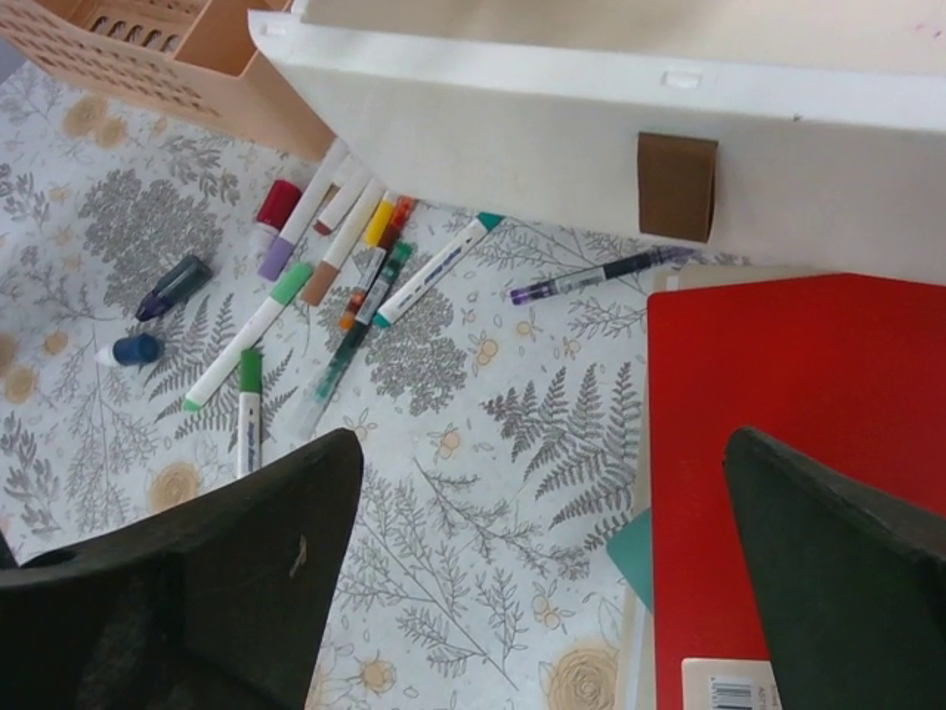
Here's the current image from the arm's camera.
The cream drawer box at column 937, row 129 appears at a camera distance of 133 millimetres.
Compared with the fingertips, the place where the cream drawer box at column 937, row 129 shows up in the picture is higher.
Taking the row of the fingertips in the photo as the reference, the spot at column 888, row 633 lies below it.
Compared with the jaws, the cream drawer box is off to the right.
